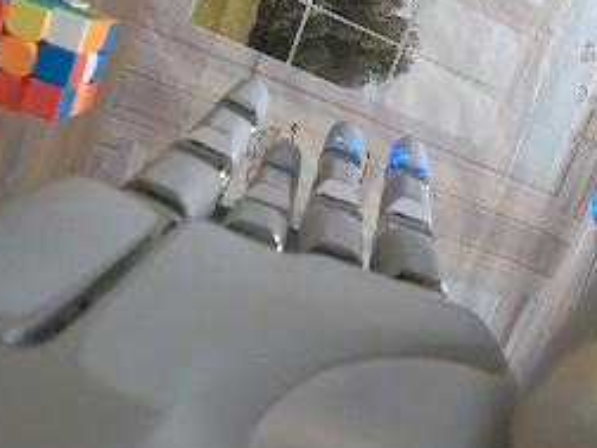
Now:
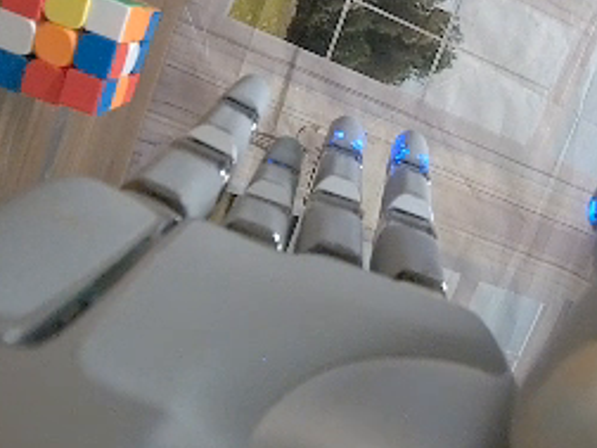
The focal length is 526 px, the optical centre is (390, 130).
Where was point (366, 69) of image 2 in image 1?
[326, 74]
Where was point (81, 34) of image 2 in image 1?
[41, 46]
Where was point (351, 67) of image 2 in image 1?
[312, 72]
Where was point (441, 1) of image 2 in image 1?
[398, 8]
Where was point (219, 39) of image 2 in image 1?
[180, 44]
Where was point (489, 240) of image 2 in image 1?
[447, 237]
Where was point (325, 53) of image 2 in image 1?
[286, 58]
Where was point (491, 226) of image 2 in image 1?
[449, 223]
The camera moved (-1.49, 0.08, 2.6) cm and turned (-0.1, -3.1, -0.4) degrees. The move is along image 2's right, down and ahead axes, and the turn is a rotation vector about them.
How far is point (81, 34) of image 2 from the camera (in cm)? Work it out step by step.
In image 1: (41, 46)
Lens distortion: small, but non-square pixels can throw off triangulation
Depth by eye ≈ 25.7 cm
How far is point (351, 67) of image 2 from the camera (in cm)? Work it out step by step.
In image 1: (312, 72)
Lens distortion: small
With the camera's turn undone = (312, 72) rotated by (0.1, 3.1, 0.4) degrees = (341, 71)
Disparity in x = 341 − 351 = -10 px
Pixels from centre = 341 − 390 = -49 px
Depth = (focal length × move right − pixels from centre × move ahead) ÷ disparity = (526 × (-1.49) − (-49) × 2.6) ÷ (-10) = (-783.74 − (-127.4)) ÷ (-10) = -656.34 ÷ (-10) = 65.6 cm
